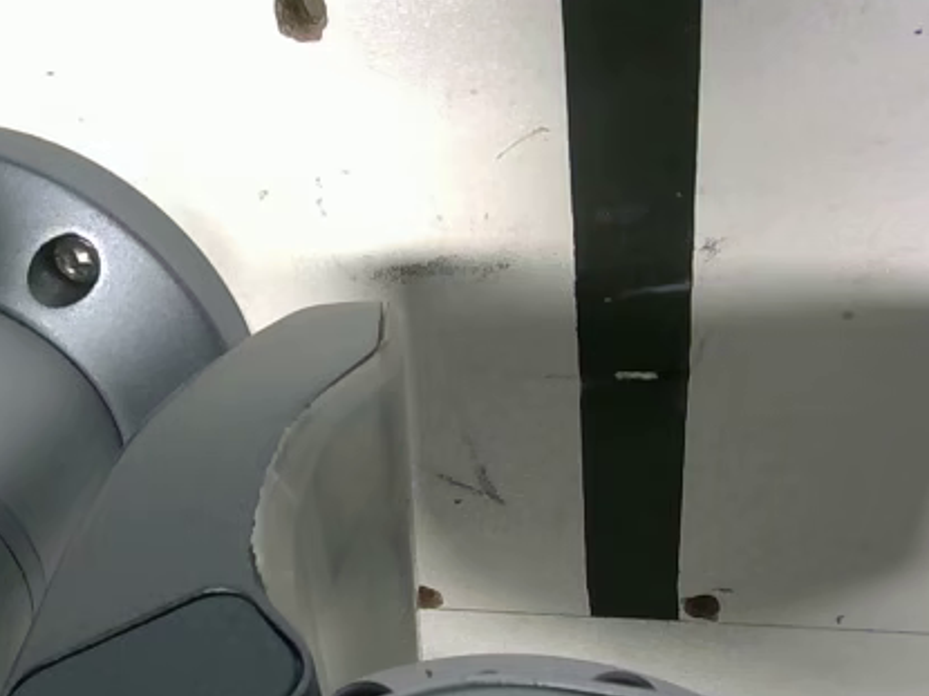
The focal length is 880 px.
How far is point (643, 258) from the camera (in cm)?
15.1
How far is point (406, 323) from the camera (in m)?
0.168
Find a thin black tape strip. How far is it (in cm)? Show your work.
Position in the image: (632, 233)
Edges: (574, 247), (692, 251)
Apparent size = √((692 − 574)² + (251 − 247)²) = 118 px
Physical size ≈ 2.0 cm
Depth = focal length × physical size ÷ apparent size = 880 × 2.0 ÷ 118 = 14.9 cm
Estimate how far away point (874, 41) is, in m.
0.125
